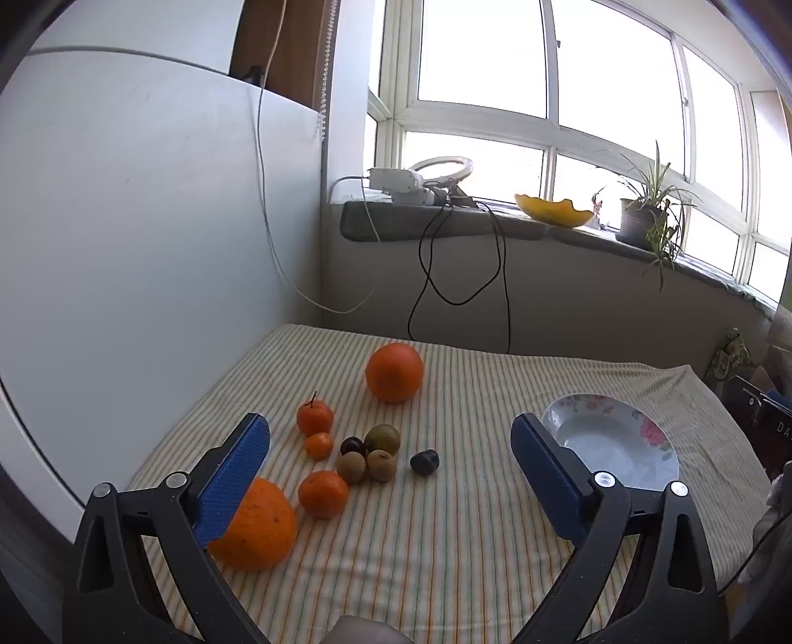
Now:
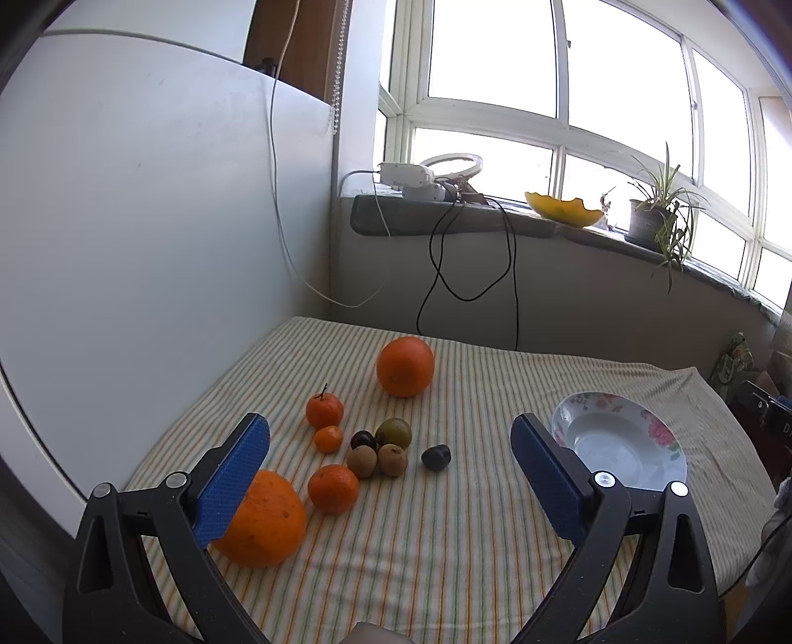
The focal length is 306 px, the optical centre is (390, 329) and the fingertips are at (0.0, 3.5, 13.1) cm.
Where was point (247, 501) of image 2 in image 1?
[242, 505]
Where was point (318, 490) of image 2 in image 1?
[308, 496]
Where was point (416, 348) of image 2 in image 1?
[404, 353]
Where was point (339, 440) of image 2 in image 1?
[330, 446]
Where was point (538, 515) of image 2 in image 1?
[527, 519]
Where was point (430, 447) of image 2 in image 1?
[418, 452]
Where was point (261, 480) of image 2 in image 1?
[253, 486]
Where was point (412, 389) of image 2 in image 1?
[401, 395]
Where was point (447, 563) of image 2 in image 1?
[436, 566]
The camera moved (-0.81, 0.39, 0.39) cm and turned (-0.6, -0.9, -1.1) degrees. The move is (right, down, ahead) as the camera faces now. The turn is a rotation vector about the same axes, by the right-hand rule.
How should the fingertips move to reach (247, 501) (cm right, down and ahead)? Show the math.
Match in image 1: (242, 505)
Lens distortion: too large to triangulate
Estimated depth ~ 15.1 cm
Right of the camera ~ -8.8 cm
Down from the camera ~ 10.6 cm
Offset = (right, down, depth) - fingertips = (-8.8, 10.6, 15.1) - (0.0, 3.5, 13.1) = (-8.8, 7.1, 2.0) cm
Would the fingertips close on that exact spot? no
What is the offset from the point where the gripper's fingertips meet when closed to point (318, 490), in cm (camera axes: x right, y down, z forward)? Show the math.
Match in image 1: (308, 496)
Lens distortion: too large to triangulate
Estimated depth ~ 19.6 cm
Right of the camera ~ -5.3 cm
Down from the camera ~ 11.7 cm
Offset = (right, down, depth) - fingertips = (-5.3, 11.7, 19.6) - (0.0, 3.5, 13.1) = (-5.3, 8.2, 6.5) cm
Would the fingertips close on that exact spot? no
